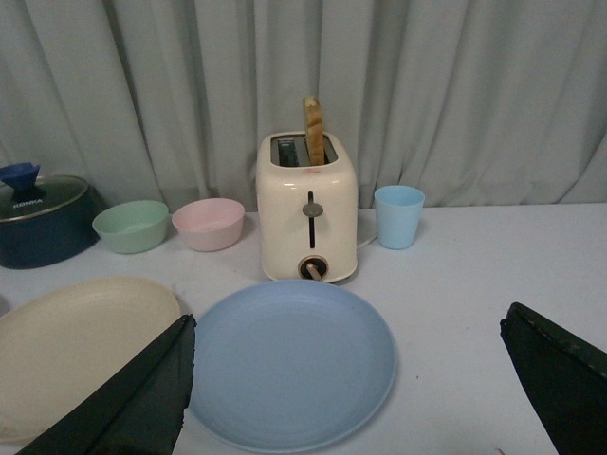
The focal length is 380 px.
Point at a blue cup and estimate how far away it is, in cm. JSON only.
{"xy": [395, 206], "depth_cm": 56.2}
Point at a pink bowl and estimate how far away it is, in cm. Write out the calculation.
Pixel: (207, 223)
Edges: (174, 224), (242, 224)
Apparent size = 242 - 174 = 68 px
True size ≈ 11.1 cm
Depth = focal length * true size / apparent size = 380 * 11.1 / 68 = 62.0 cm
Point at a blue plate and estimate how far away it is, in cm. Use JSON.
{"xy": [296, 355], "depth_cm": 41.5}
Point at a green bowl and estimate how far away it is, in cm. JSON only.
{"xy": [127, 218], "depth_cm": 66.8}
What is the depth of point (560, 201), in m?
0.720
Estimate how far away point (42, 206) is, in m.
0.560
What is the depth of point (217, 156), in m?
0.643
